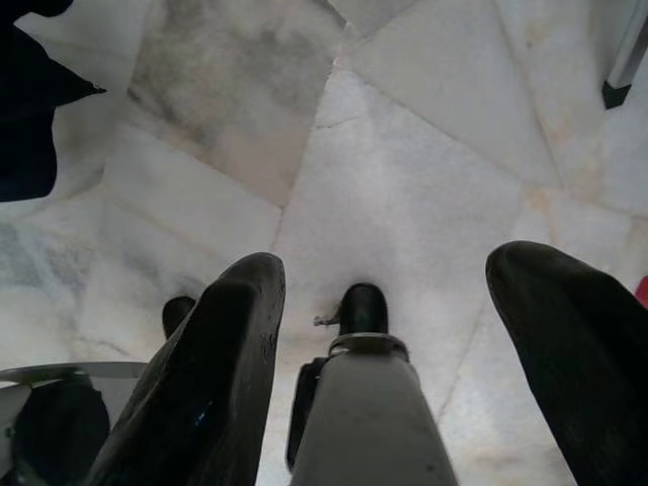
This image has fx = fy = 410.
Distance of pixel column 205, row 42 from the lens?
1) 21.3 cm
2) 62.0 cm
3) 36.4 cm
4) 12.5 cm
2) 62.0 cm
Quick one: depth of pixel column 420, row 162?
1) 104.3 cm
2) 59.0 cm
2) 59.0 cm
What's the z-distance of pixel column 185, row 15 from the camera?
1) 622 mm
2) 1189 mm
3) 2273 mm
1) 622 mm
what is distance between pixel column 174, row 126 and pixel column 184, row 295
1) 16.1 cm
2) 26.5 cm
2) 26.5 cm
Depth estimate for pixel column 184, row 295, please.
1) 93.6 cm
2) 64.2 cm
2) 64.2 cm
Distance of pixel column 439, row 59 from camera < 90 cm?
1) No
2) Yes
2) Yes
